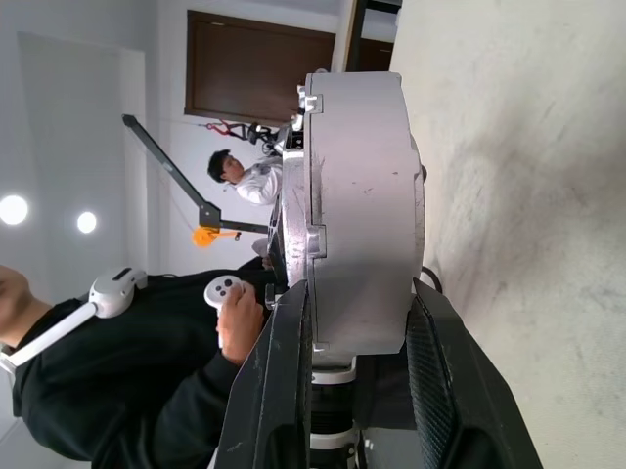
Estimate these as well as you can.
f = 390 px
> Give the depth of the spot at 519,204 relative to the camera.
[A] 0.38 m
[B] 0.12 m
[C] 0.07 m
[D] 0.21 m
[D]
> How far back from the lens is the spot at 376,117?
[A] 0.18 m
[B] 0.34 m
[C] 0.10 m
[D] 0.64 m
[C]
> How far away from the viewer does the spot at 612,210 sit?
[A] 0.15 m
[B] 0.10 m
[A]
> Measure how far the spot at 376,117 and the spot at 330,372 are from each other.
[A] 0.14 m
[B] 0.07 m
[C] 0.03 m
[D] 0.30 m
[A]
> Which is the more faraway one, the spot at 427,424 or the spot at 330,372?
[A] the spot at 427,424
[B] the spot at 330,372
[B]
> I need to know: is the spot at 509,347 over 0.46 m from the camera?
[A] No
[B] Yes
[A]
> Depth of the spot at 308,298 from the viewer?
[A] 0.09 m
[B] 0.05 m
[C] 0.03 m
[A]
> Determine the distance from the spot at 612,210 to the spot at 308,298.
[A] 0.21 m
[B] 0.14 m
[B]
